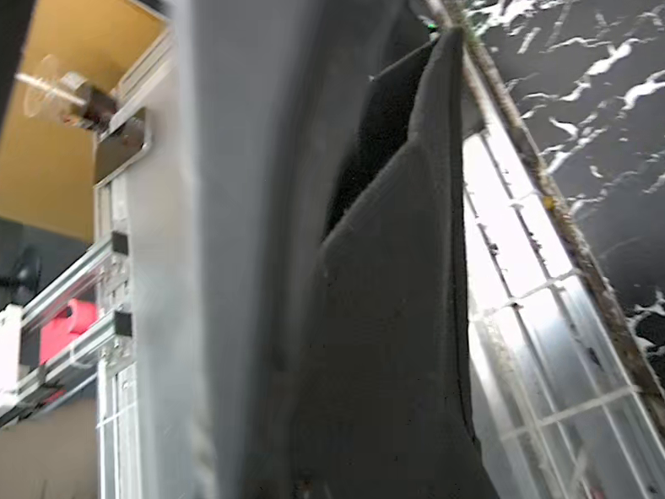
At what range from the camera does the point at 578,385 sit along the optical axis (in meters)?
0.401

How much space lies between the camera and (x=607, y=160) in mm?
415

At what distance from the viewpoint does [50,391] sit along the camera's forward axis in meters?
0.815

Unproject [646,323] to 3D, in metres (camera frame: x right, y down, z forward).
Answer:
(0.193, 0.040, 0.384)

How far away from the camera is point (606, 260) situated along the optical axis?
404 millimetres

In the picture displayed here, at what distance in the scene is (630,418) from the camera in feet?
1.245

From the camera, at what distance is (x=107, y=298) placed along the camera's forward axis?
0.776 m

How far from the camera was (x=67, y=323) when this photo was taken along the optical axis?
815 mm

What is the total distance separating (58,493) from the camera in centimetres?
79.6

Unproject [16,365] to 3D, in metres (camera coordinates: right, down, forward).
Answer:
(-0.494, 0.165, 0.857)

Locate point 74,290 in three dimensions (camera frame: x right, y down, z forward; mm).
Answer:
(-389, 55, 823)

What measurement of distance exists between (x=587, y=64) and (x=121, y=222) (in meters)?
0.637

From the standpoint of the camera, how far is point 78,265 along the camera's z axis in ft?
2.681
